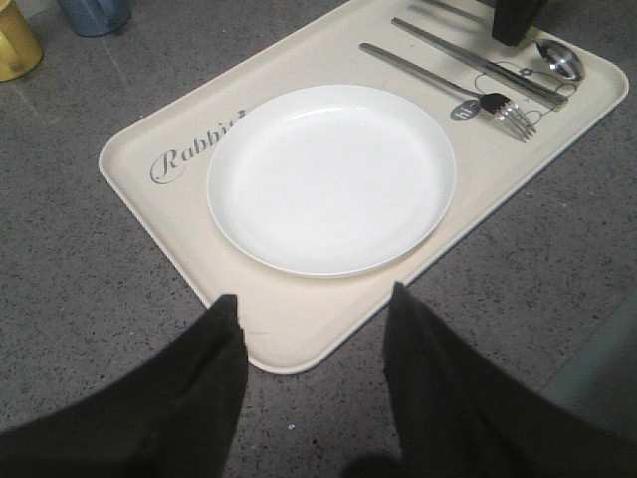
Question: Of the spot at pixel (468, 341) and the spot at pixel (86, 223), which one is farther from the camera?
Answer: the spot at pixel (86, 223)

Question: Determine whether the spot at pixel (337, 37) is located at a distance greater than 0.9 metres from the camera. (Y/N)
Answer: N

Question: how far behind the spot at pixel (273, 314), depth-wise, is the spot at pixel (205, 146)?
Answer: 0.096 metres

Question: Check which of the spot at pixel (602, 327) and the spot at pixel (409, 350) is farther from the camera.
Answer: the spot at pixel (602, 327)

